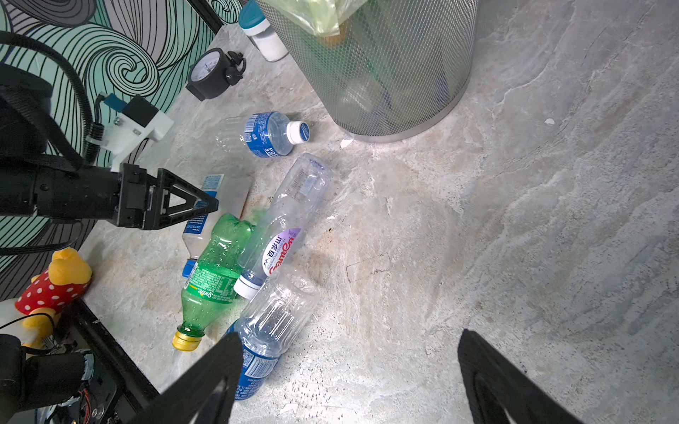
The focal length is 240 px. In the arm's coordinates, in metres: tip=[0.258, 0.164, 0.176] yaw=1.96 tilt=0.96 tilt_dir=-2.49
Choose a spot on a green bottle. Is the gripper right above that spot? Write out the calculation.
Green bottle: at (208, 293)
Where the gripper would land: (405, 336)
Error right in the picture ≈ -0.222 m
Error up in the picture ≈ 0.043 m
Picture right, in the arm's axes = (cos(yaw), sin(yaw)) = (cos(1.96), sin(1.96)) = (-0.379, 0.925)
Picture up, in the arm's axes = (-sin(yaw), cos(yaw)) = (-0.925, -0.379)
Move = error right × picture right + error up × picture up = -0.222 × (-0.379, 0.925) + 0.043 × (-0.925, -0.379) = (0.044, -0.222) m
New position = tip + move = (0.258, 0.164) + (0.044, -0.222) = (0.302, -0.058) m
Length of the move = √(0.044² + (-0.222)²) = 0.226 m
Lined up (within 0.02 m)? 0.226 ≥ 0.02, so no
